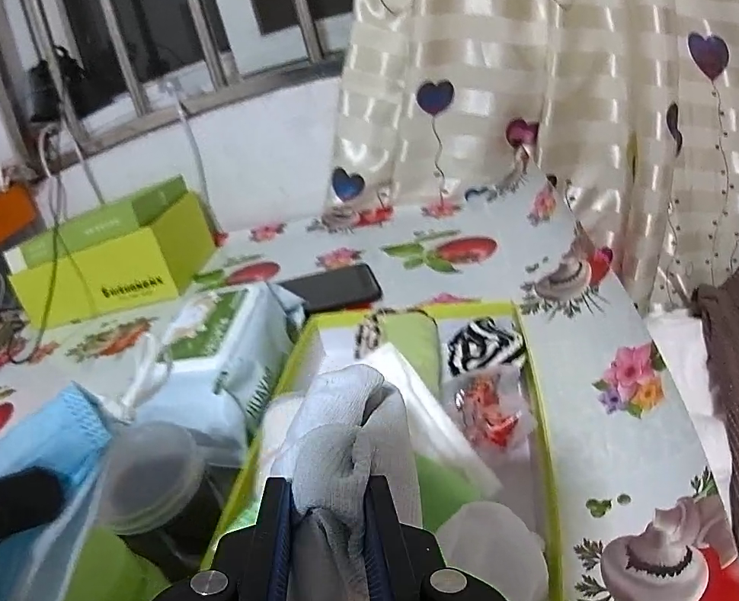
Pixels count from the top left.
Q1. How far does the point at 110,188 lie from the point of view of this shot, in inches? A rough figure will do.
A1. 26

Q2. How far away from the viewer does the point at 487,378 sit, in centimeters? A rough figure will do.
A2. 25

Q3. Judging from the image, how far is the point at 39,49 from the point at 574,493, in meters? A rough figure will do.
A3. 1.02

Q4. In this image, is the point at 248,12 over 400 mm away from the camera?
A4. yes

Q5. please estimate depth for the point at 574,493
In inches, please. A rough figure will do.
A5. 9

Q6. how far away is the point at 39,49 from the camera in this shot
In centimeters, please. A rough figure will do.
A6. 64

